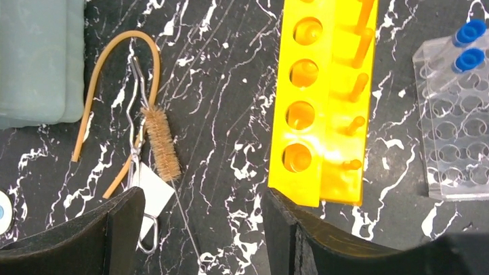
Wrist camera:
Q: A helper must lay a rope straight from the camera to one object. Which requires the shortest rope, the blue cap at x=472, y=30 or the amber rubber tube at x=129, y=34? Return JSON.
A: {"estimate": "the blue cap"}
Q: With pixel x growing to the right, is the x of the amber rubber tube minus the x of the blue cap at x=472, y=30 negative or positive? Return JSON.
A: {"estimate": "negative"}
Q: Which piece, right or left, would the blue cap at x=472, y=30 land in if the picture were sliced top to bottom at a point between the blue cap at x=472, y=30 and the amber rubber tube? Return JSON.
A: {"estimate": "right"}
